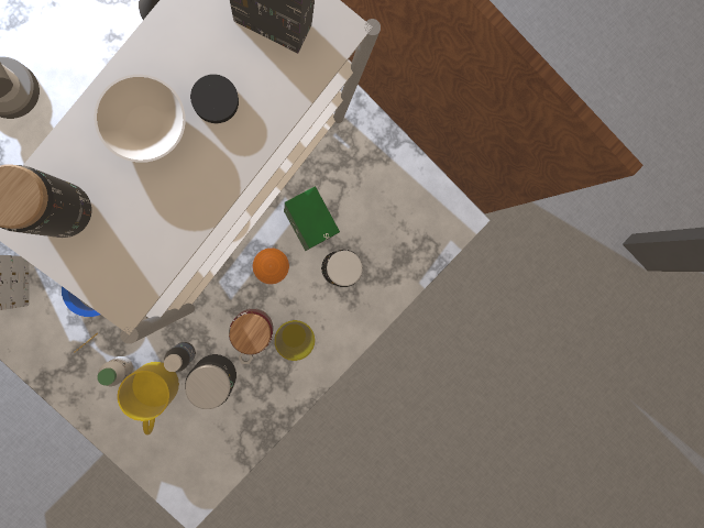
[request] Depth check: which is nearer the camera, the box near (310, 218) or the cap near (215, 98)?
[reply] cap
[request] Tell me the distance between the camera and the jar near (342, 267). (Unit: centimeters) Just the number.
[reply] 105.4
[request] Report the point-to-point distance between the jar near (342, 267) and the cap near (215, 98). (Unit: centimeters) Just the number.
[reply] 44.3
